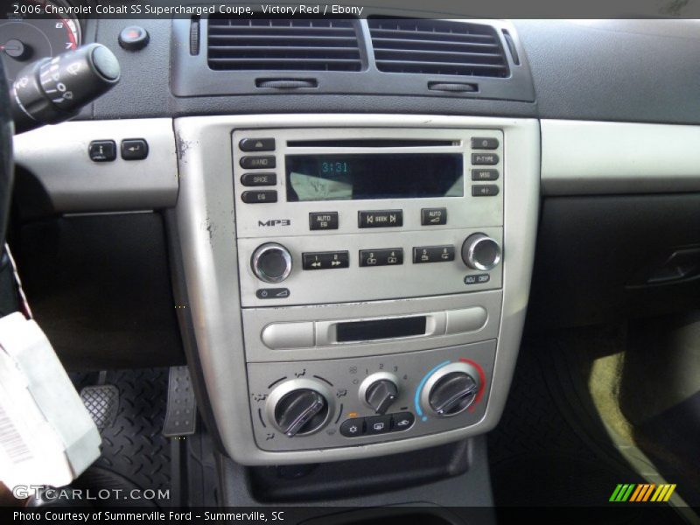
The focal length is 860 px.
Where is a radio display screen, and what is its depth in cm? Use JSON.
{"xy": [373, 176], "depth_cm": 63.5}
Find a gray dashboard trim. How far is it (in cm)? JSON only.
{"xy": [222, 259], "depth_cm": 61.9}
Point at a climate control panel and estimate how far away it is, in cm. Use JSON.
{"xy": [368, 396], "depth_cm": 67.0}
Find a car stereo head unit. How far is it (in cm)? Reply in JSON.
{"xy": [367, 212], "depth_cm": 62.9}
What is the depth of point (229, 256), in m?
0.619
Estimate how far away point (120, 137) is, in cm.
60.3
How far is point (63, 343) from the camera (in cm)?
73.5
